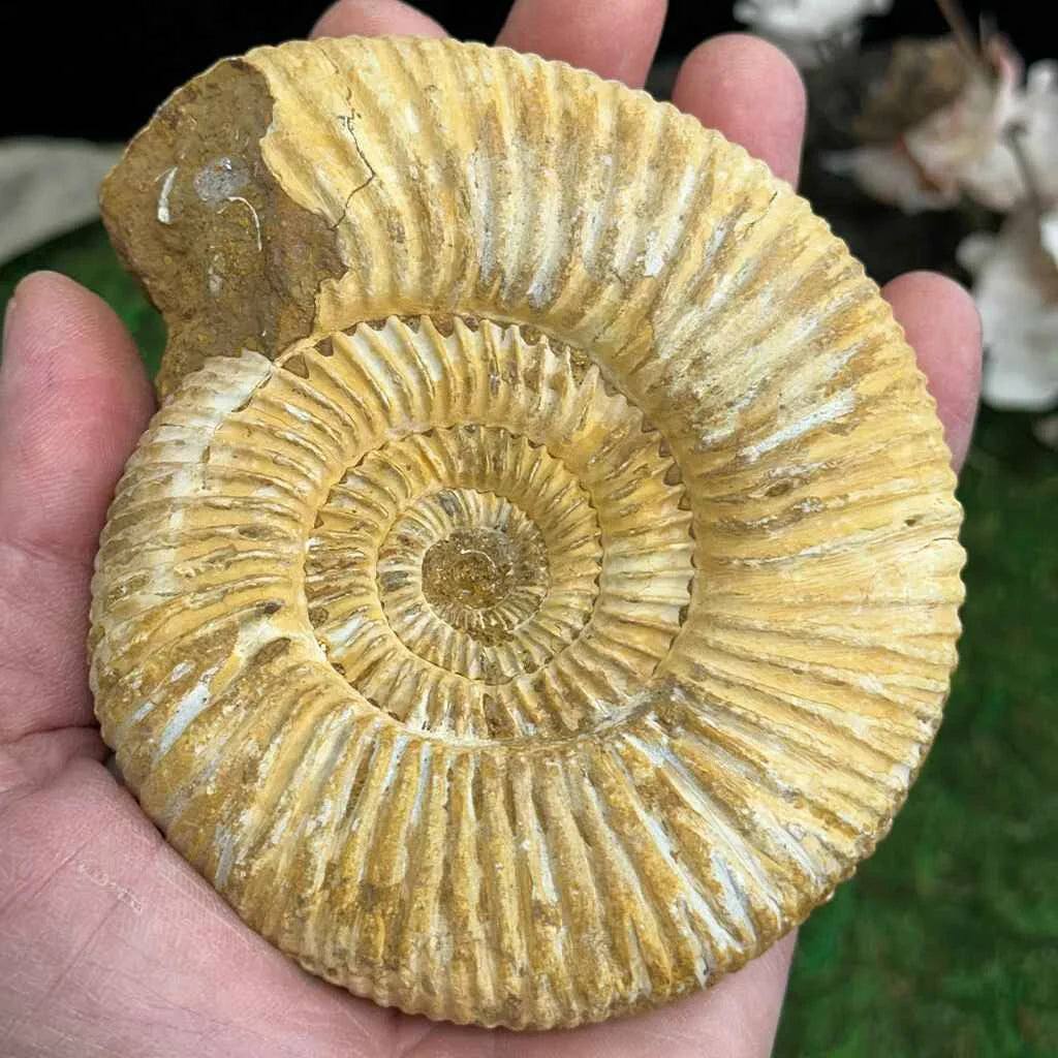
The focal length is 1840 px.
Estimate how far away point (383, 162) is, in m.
0.211
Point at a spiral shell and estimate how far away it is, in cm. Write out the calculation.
Pixel: (512, 534)
Opposite edges: (356, 45), (660, 1001)
Apparent size = √((660 - 356)² + (1001 - 45)²) = 1003 px
Actual size ≈ 11.5 cm
Depth = focal length · actual size / apparent size = 1840 · 11.5 / 1003 = 21.1 cm
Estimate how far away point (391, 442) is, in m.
0.214
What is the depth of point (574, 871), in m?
0.204
